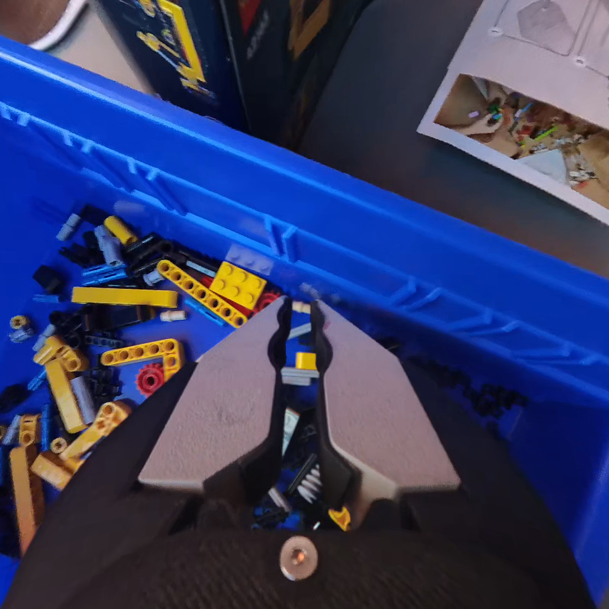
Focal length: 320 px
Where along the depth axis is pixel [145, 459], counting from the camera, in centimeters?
It's 6.5 cm away.

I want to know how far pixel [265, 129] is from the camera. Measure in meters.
Around 0.129 m.

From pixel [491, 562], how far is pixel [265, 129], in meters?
approx 0.141 m

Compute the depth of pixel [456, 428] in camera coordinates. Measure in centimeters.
The depth is 7.4 cm.

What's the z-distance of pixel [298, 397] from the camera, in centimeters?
The depth is 16.2 cm.

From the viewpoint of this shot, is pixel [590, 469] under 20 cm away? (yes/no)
yes

